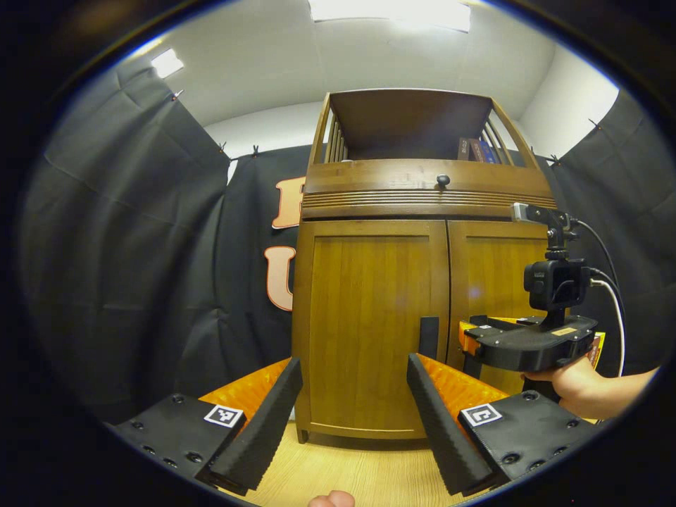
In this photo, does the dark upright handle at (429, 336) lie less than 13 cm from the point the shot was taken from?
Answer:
no
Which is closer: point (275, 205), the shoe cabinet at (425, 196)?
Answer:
shoe cabinet at (425, 196)
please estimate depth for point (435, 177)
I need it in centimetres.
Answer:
36.0
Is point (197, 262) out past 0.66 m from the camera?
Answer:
yes
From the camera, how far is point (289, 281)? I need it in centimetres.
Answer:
103.8
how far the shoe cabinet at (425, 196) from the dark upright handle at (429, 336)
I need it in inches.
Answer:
10.2
